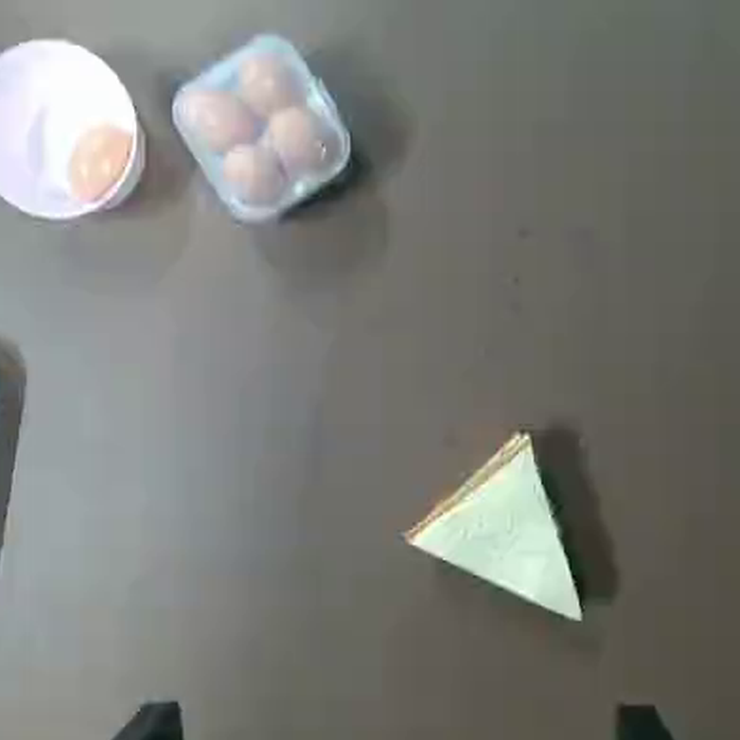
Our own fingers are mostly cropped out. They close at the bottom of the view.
<question>How far should the hand move laterally to line up with the sandwich seen at (x=500, y=528), in mm? Positive means right.</question>
<answer>+48</answer>
<question>How far forward must the end effector still travel before its fingertips come level with the sandwich seen at (x=500, y=528), in mm?</question>
<answer>383</answer>
